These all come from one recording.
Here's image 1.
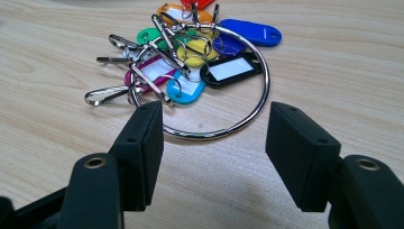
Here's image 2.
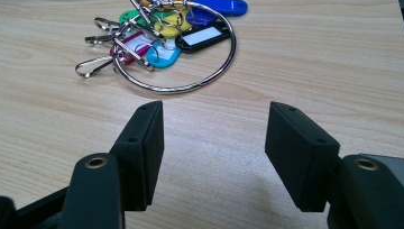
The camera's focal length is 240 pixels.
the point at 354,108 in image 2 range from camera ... 5.5 in
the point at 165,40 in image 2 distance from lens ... 6.9 in
